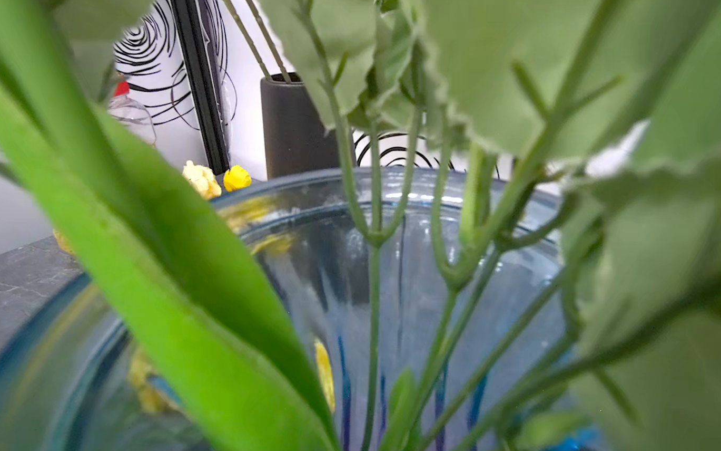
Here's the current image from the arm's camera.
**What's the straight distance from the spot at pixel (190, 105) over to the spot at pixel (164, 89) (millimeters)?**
About 51 mm, straight-line.

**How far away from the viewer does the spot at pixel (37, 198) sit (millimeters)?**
About 62 mm.

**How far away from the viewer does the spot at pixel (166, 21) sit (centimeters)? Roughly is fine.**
Close to 65 cm.

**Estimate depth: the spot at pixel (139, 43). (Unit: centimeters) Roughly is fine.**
Maybe 63 cm.

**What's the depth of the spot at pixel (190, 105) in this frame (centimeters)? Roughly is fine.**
The depth is 72 cm.

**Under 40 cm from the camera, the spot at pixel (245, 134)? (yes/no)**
No

